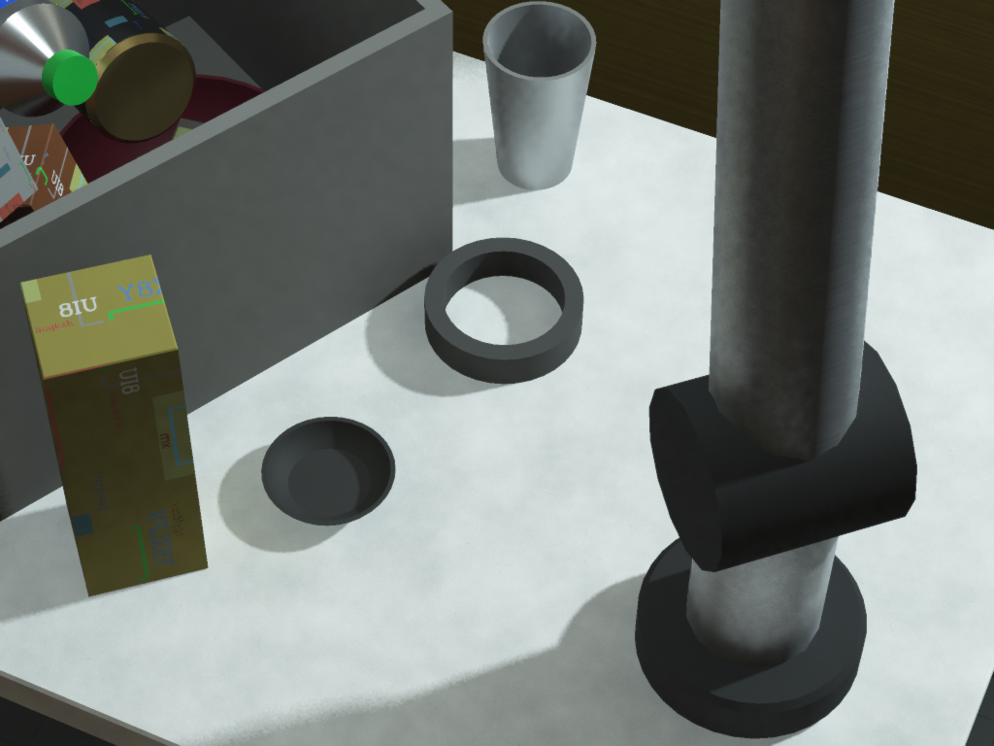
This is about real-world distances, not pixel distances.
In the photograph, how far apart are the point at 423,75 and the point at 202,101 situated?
240mm

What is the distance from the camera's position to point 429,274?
1.580 m

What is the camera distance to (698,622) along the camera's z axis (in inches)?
53.70

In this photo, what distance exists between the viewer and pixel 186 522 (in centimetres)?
140.0

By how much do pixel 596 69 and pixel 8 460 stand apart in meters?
0.816

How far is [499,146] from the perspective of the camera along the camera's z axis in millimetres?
1612

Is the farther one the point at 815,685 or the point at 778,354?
the point at 815,685

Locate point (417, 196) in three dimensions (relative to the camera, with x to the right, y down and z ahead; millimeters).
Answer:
(-48, -108, 1515)

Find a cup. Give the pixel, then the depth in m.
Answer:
[534, 104], 1.555 m

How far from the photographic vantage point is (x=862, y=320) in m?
1.185

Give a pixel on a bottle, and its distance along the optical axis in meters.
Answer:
(43, 58), 1.444 meters

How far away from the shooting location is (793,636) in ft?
4.426

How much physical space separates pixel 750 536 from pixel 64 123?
25.36 inches

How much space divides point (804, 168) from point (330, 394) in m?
0.499

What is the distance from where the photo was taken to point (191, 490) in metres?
1.378

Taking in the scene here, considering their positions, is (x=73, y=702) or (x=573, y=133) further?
(x=573, y=133)

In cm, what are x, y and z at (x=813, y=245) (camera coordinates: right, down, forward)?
(14.4, -5.8, 112.7)

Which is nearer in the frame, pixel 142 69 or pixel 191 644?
pixel 191 644

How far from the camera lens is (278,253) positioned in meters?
1.461
